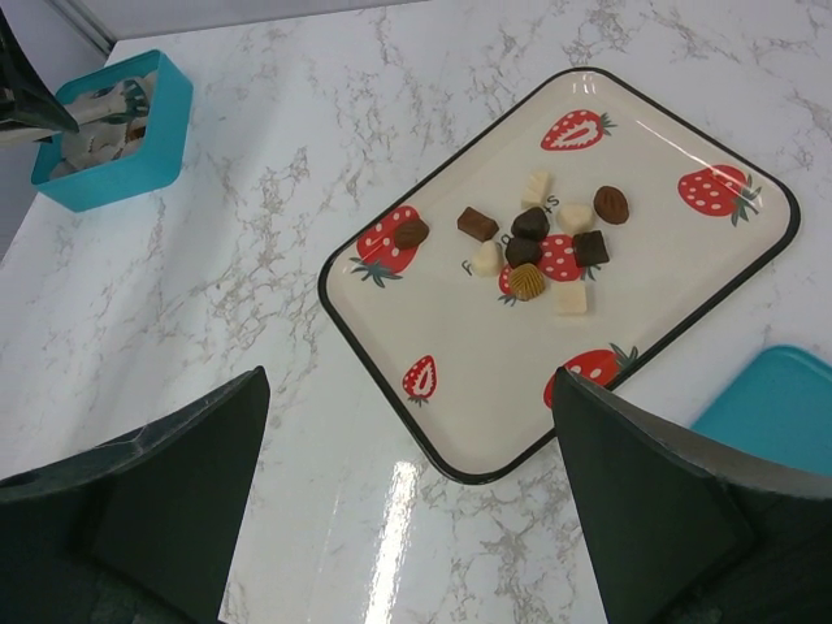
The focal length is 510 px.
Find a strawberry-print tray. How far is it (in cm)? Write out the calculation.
Location: (463, 356)
Edges: (384, 392), (704, 134)
Apparent size = sqrt((704 - 384)^2 + (392 - 134)^2) = 411 px
True size: about 35.4 cm
Depth = focal length * true size / apparent size = 510 * 35.4 / 411 = 43.9 cm
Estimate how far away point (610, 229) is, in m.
0.440
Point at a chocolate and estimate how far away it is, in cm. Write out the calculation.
Location: (472, 221)
Edges: (460, 216), (493, 234)
Apparent size = sqrt((493 - 460)^2 + (234 - 216)^2) = 38 px
True size: about 3.5 cm
Depth = focal length * true size / apparent size = 510 * 3.5 / 38 = 47.0 cm
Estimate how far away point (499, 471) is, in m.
0.380
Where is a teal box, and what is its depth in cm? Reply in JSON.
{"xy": [151, 168], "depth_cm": 61.7}
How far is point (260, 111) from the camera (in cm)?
64.4
